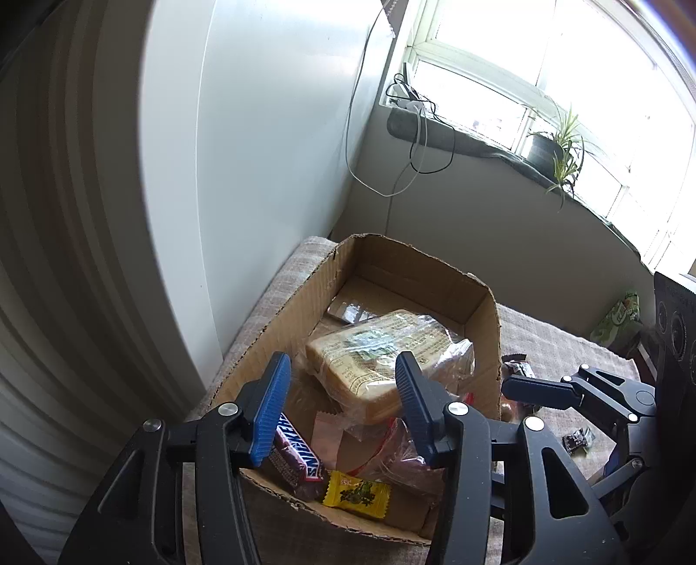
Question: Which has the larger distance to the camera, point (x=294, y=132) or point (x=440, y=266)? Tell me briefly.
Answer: Given point (x=294, y=132) and point (x=440, y=266), the farther one from the lens is point (x=440, y=266).

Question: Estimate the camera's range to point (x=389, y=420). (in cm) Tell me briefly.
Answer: Point (x=389, y=420) sits 16.3 cm from the camera.

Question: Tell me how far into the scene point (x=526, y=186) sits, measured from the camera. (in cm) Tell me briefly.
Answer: Along the camera's viewing axis, point (x=526, y=186) is 56.5 cm out.

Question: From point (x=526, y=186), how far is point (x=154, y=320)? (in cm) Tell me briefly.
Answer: The estimated distance from point (x=154, y=320) to point (x=526, y=186) is 80.8 cm.

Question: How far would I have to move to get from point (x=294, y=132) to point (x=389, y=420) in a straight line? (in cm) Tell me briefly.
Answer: The vector from point (x=294, y=132) to point (x=389, y=420) has a length of 25.1 cm.

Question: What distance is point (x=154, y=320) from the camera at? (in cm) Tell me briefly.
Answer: The depth of point (x=154, y=320) is 13.1 cm.

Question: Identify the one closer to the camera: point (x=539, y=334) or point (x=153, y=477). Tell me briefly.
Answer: Looking at point (x=539, y=334) and point (x=153, y=477), the camera sits closer to point (x=153, y=477).

